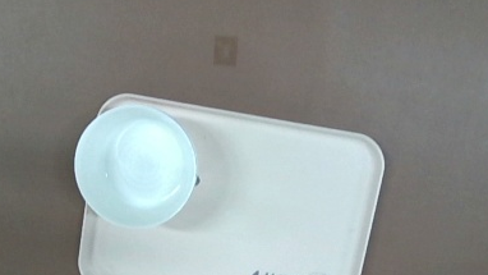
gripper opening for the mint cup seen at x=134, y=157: 12 centimetres.
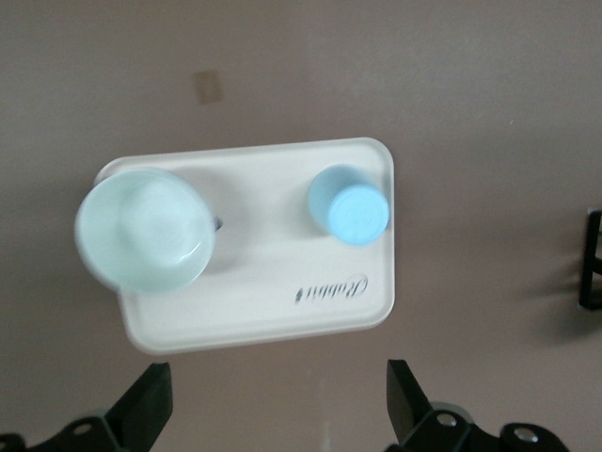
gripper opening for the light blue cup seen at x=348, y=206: 6 centimetres.
